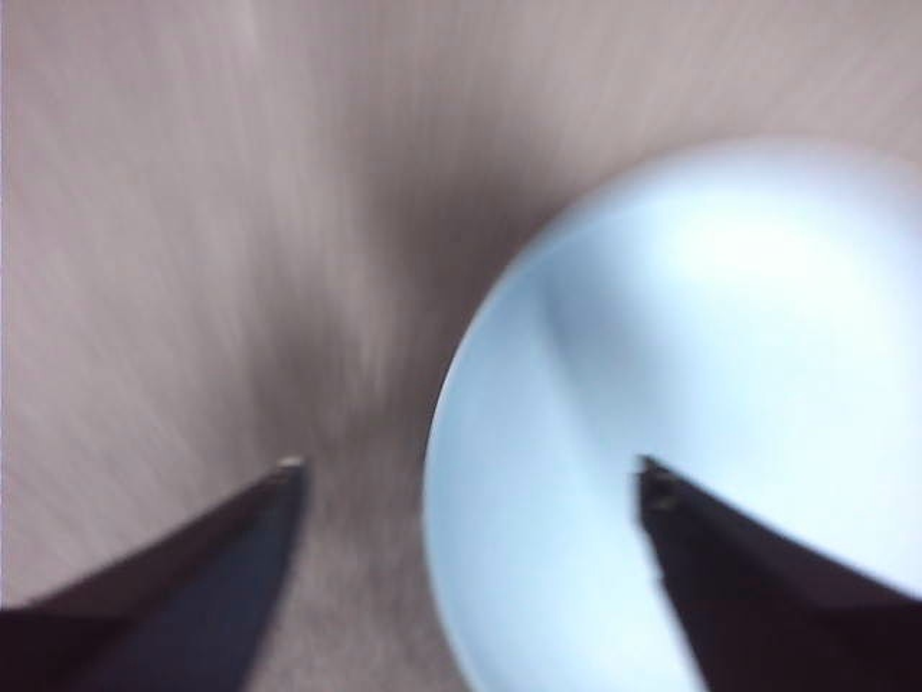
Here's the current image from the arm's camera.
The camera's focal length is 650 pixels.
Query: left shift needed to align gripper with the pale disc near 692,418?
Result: No.
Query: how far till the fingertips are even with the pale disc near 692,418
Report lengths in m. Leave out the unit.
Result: 0.101
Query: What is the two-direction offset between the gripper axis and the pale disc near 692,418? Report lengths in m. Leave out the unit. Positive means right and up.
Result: 0.081, -0.037
